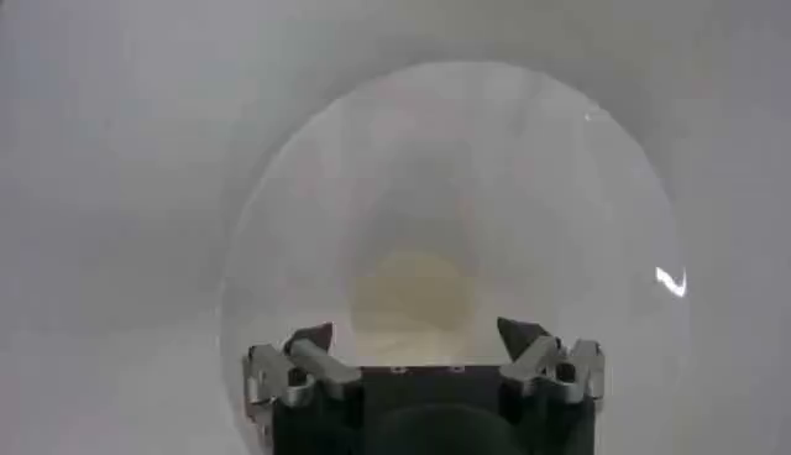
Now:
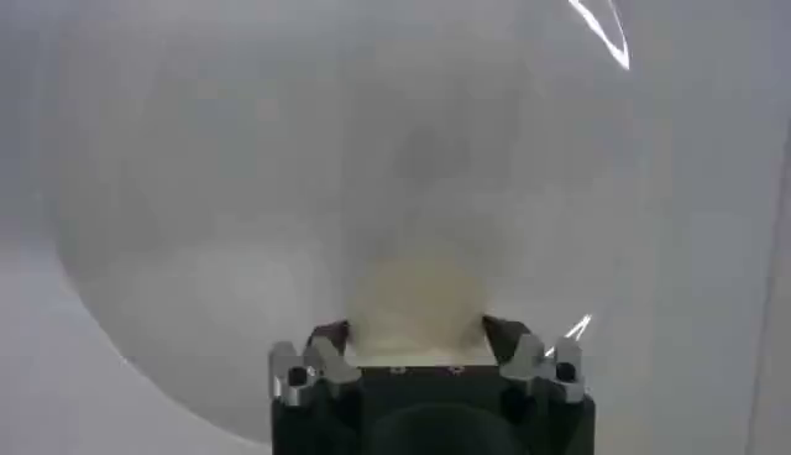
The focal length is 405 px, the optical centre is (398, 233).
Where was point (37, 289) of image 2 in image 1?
[204, 414]
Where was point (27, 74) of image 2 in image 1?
[220, 246]
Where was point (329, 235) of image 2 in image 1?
hidden
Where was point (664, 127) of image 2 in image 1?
[702, 279]
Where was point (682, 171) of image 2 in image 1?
[719, 314]
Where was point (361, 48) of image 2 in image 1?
[467, 224]
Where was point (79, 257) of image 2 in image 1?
[240, 390]
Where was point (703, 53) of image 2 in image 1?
[734, 218]
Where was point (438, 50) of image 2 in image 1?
[525, 224]
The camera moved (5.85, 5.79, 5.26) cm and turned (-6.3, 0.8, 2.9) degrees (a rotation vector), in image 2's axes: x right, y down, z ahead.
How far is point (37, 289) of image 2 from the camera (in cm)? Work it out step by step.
In image 1: (204, 414)
Lens distortion: small
Without the rotation = (204, 414) rotated by (6.3, -0.8, -2.9) degrees = (213, 373)
Shift in x = 213 - 37 = 176 px
Pixels from centre = 213 - 398 = -185 px
Depth = (focal length * move right - pixels from centre * move ahead) / shift = (405 * 5.85 - (-185) * 5.26) / 176 = (2369.25 - (-973.1)) / 176 = 3342.35 / 176 = 19.0 cm
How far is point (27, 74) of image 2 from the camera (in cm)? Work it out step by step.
In image 1: (220, 246)
Lens distortion: small
Without the rotation = (220, 246) rotated by (6.3, -0.8, -2.9) degrees = (213, 211)
Shift in x = 213 - 27 = 186 px
Pixels from centre = 213 - 398 = -185 px
Depth = (focal length * move right - pixels from centre * move ahead) / shift = (405 * 5.85 - (-185) * 5.26) / 186 = (2369.25 - (-973.1)) / 186 = 3342.35 / 186 = 18.0 cm
